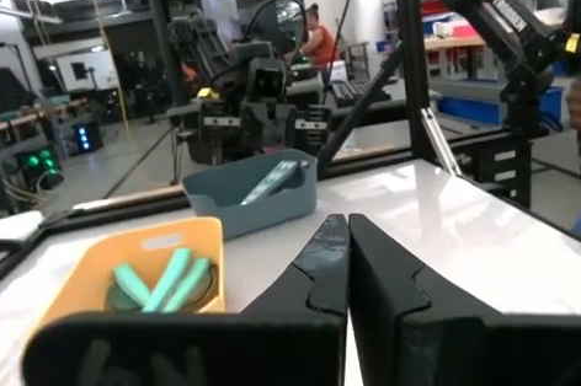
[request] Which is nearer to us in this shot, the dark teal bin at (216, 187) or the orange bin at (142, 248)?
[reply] The orange bin
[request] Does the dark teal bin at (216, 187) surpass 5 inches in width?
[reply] Yes
